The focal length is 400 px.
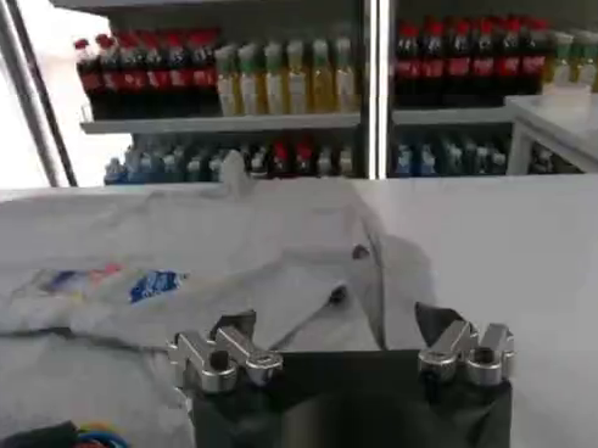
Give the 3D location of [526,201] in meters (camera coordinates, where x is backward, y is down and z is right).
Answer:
(-0.436, -0.025, 0.257)

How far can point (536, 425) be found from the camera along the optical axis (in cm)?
19.8

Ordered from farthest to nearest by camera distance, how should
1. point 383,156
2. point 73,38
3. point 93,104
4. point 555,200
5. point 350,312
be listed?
point 73,38
point 93,104
point 383,156
point 555,200
point 350,312

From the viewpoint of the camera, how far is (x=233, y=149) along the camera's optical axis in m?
1.491

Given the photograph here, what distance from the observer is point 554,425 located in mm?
197

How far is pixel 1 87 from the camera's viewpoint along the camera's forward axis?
2.005m

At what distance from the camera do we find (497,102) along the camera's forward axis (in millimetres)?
1133

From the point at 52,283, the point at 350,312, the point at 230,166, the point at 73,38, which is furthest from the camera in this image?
the point at 73,38

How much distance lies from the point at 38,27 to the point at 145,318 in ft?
6.801

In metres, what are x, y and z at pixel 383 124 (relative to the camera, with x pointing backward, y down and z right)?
(-1.106, -0.273, 0.233)

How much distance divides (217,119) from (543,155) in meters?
1.020

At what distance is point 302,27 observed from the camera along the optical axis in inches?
56.60

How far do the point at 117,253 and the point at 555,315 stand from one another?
376mm

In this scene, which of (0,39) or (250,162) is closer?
(250,162)

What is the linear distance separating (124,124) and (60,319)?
1137mm

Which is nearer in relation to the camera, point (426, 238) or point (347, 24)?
point (426, 238)

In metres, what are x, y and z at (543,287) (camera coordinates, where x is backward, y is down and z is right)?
(-0.298, 0.050, 0.190)

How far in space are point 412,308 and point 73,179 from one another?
135.3cm

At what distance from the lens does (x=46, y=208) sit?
51.1cm

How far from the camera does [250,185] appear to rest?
1.736 ft

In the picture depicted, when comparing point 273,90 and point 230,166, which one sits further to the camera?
point 273,90

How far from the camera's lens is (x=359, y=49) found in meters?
1.125

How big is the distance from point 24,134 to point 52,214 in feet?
6.464
